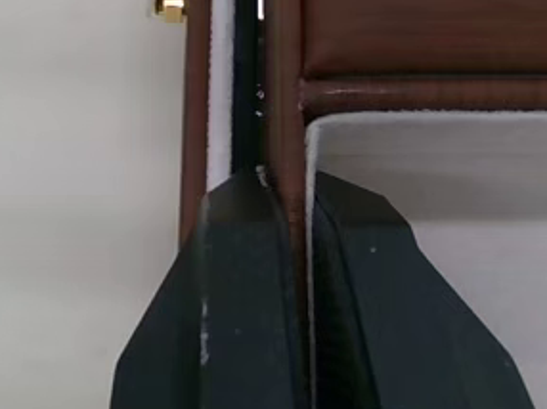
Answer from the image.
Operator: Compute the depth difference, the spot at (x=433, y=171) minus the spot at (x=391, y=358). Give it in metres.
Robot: 0.039 m
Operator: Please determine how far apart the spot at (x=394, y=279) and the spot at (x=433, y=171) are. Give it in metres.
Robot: 0.036 m
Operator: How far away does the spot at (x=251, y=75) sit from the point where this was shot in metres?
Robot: 0.102 m
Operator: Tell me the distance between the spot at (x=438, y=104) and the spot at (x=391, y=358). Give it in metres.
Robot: 0.035 m
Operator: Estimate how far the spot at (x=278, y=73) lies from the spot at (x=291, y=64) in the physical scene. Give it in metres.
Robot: 0.002 m
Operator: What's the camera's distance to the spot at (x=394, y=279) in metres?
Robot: 0.072 m
